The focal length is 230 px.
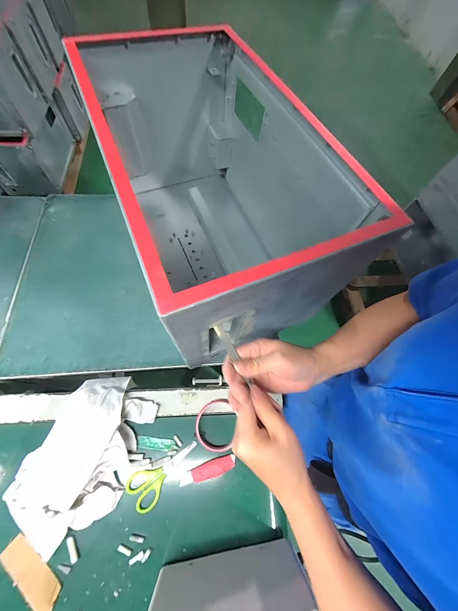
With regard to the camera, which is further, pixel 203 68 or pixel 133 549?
pixel 203 68

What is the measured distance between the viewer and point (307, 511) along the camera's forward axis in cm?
20.1

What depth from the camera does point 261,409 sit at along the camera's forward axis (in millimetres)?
238

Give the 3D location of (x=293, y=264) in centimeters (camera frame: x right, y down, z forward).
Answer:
(6.4, -4.1, 23.0)

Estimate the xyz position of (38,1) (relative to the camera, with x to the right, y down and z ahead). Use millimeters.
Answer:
(-1099, -1755, 1323)

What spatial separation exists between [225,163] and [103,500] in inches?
30.61

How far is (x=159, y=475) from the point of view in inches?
15.75

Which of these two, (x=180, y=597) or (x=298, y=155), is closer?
(x=180, y=597)

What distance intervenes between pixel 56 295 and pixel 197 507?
520 mm

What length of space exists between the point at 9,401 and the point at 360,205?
0.680 metres

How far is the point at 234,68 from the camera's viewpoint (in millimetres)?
462

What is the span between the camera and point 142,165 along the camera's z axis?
0.587 metres

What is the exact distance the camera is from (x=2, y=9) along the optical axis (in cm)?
107.7

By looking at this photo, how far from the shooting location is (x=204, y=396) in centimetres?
45.1

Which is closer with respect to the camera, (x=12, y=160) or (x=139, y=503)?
(x=139, y=503)

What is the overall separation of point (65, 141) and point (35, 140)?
1.111 ft

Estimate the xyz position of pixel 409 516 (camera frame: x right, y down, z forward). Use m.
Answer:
(0.138, 0.161, 0.175)

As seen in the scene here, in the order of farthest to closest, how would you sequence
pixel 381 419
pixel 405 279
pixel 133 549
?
pixel 405 279 → pixel 133 549 → pixel 381 419

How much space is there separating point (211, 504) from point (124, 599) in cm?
17.0

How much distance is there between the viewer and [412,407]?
18.7 centimetres

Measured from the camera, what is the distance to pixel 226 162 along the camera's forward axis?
0.630 m

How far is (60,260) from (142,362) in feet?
1.091

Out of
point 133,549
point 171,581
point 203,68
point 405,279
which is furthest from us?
point 405,279
